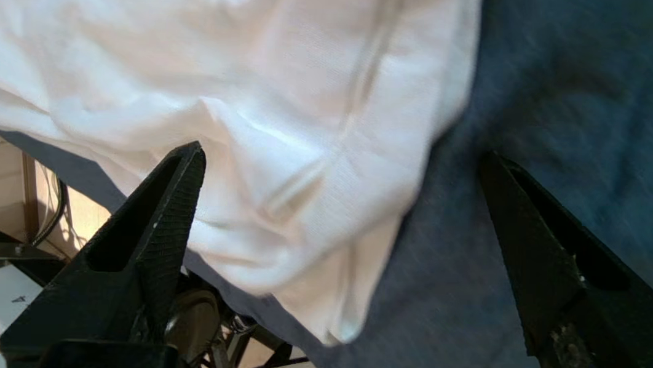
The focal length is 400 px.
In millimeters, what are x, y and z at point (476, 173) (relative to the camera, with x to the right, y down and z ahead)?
(49, -4, 133)

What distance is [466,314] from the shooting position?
15.6cm

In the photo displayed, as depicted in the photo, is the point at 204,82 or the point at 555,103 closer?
the point at 555,103

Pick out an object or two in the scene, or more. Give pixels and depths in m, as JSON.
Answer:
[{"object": "white garment", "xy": [232, 98], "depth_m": 0.159}]

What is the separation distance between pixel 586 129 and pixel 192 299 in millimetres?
503

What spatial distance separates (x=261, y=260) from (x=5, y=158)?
196.1 cm

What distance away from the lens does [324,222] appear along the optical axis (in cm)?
14.3

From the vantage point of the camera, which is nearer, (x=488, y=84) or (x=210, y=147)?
(x=488, y=84)

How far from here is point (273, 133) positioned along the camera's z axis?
0.149 metres

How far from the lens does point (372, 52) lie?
128 millimetres

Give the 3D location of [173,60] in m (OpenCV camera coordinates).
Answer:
(-0.066, -0.053, 0.164)

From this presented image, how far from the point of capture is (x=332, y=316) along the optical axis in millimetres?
173

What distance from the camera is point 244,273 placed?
0.170 m

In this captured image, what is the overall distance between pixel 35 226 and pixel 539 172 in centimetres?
226.4

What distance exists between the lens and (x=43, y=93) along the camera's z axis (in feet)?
0.714

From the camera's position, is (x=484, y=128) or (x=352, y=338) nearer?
(x=484, y=128)

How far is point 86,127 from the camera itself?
0.190m

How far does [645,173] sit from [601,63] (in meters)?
0.034
